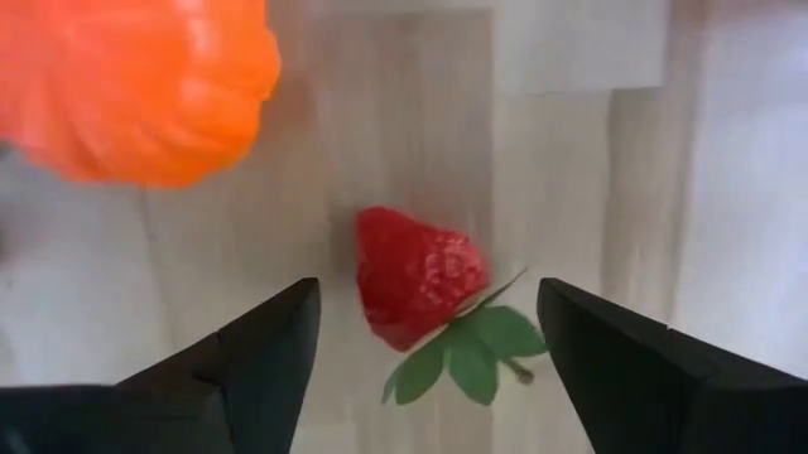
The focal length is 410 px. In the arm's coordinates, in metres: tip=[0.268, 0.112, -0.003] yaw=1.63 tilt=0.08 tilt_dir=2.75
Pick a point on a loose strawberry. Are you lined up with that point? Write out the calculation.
Loose strawberry: at (417, 278)
Where the gripper would land: (443, 296)
Offset right in the picture ≈ -0.008 m
Offset up in the picture ≈ 0.015 m
Picture right, in the arm's axes = (cos(yaw), sin(yaw)) = (cos(1.63), sin(1.63)) = (-0.059, 0.998)
Picture up, in the arm's axes = (-sin(yaw), cos(yaw)) = (-0.998, -0.059)
Move = offset right × picture right + offset up × picture up = -0.008 × (-0.059, 0.998) + 0.015 × (-0.998, -0.059) = (-0.014, -0.009) m
Target = tip + move = (0.268, 0.112) + (-0.014, -0.009) = (0.254, 0.103) m
Distance to move = √((-0.014)² + (-0.009)²) = 0.017 m
Lined up (within 0.02 m)? 0.017 < 0.02, so yes
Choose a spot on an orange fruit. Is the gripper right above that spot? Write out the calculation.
Orange fruit: at (133, 83)
Where the gripper would land: (443, 296)
Offset right in the picture ≈ -0.053 m
Offset up in the picture ≈ 0.052 m
Picture right, in the arm's axes = (cos(yaw), sin(yaw)) = (cos(1.63), sin(1.63)) = (-0.059, 0.998)
Picture up, in the arm's axes = (-sin(yaw), cos(yaw)) = (-0.998, -0.059)
Move = offset right × picture right + offset up × picture up = -0.053 × (-0.059, 0.998) + 0.052 × (-0.998, -0.059) = (-0.049, -0.056) m
Target = tip + move = (0.268, 0.112) + (-0.049, -0.056) = (0.219, 0.056) m
Distance to move = √((-0.049)² + (-0.056)²) = 0.074 m
Lined up (within 0.02 m)? 0.074 ≥ 0.02, so no
